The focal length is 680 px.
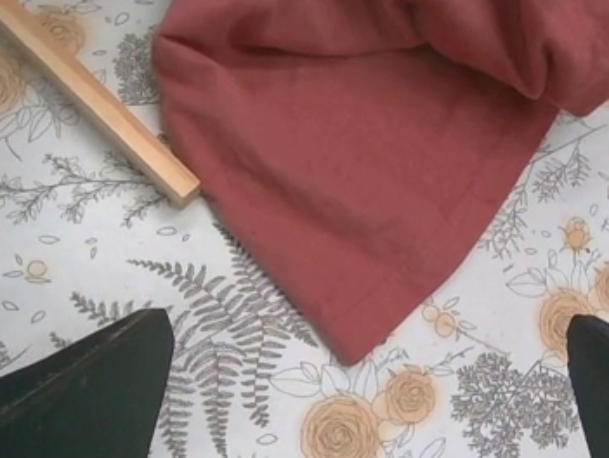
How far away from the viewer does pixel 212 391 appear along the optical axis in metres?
0.318

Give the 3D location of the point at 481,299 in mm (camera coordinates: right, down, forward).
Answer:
(97, 38, 363)

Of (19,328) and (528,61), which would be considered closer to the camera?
(19,328)

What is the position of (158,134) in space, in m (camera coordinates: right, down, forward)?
(-0.070, -0.046, 0.341)

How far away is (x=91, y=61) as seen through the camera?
13.51 inches

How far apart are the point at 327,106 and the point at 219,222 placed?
0.281 ft

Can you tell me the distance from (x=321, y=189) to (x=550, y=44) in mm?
131

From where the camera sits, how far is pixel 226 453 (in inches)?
12.30

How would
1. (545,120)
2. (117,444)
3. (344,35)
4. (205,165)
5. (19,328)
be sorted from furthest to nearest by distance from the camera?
(545,120)
(344,35)
(205,165)
(19,328)
(117,444)

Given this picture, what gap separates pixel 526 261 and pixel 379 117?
116 mm

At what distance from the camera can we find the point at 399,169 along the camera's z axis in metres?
0.364

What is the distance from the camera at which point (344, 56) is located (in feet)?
1.211

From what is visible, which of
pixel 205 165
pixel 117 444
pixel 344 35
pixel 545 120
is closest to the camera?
pixel 117 444

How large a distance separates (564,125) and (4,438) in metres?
0.386

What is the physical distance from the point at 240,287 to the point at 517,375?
0.156 meters

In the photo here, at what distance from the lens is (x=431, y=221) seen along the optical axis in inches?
14.10

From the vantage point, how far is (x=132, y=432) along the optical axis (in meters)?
0.131

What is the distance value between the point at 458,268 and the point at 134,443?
10.27 inches

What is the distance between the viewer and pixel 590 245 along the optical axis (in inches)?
15.33

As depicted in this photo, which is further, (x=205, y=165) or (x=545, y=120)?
(x=545, y=120)

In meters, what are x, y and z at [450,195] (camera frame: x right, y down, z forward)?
(0.080, -0.018, 0.367)

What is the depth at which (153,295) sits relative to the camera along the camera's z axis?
1.059 ft
